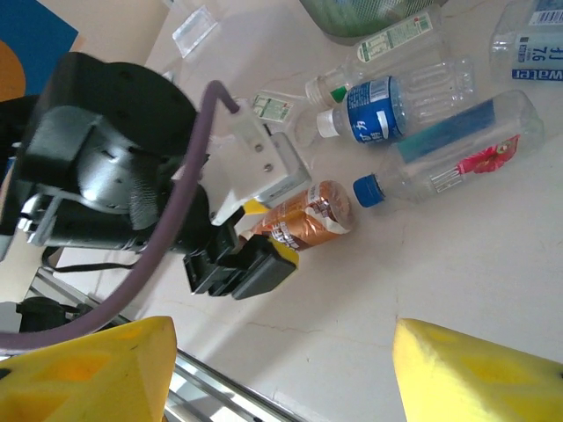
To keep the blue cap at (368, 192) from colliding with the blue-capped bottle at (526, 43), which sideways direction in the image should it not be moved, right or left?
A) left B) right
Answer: B
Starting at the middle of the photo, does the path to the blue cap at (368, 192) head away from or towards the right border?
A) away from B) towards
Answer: B
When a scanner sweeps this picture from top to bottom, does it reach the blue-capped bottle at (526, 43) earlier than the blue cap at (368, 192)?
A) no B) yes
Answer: B
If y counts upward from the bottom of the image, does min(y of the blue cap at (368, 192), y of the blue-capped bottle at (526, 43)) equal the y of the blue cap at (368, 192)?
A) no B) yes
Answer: B
